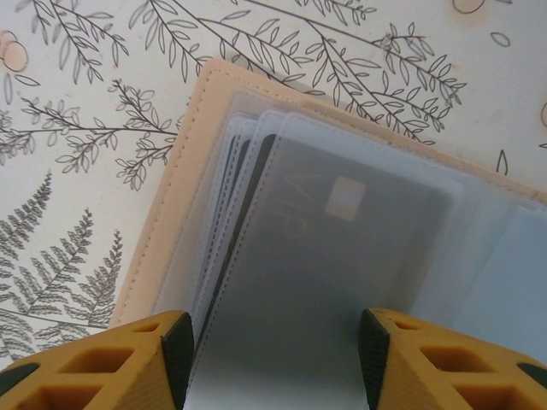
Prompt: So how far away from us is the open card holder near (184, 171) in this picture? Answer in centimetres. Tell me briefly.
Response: Looks like 10.7cm.

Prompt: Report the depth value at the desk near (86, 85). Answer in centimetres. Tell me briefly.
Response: 10.9cm, roughly.

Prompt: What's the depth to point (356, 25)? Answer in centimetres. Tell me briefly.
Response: 9.9cm or so.

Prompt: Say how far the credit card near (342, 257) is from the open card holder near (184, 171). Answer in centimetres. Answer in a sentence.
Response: It comes to 5.5cm.

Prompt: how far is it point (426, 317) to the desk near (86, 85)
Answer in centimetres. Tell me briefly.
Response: Close to 12.9cm.

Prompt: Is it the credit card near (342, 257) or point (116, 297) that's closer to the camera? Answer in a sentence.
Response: Pretty sure it's the credit card near (342, 257).

